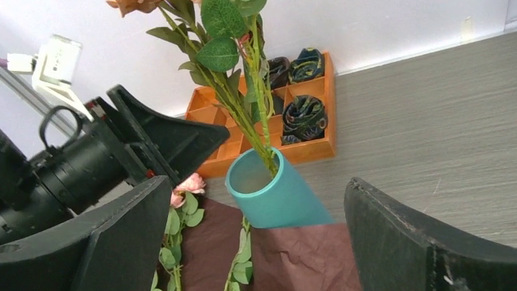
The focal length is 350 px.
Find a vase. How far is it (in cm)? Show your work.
Location: (279, 203)
Endpoints: (247, 218), (301, 177)
Span in the image = sqrt((301 - 247)^2 + (218 - 177)^2) = 68 px
Physical span ≈ 7.4 cm
Distance from the camera = focal length * physical span / span in the image = 350 * 7.4 / 68 = 38.1 cm
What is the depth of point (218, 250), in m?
0.599
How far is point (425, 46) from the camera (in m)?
0.713
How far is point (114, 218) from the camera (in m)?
0.096
